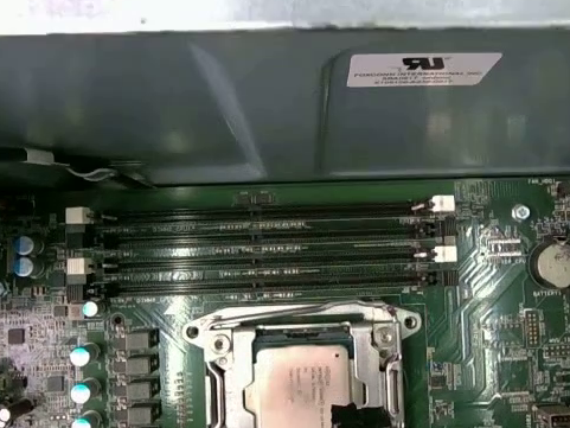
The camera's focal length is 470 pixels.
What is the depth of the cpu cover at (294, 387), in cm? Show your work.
Physical size ≈ 8.3 cm
Endpoints: (206, 392), (402, 382)
Size in pixels = √((402 - 206)² + (392 - 382)²) = 196 px
Distance = focal length · physical size / size in pixels = 470 · 8.3 / 196 = 19.9 cm
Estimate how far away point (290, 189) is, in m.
0.20
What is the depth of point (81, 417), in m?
0.19
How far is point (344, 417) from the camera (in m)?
0.14
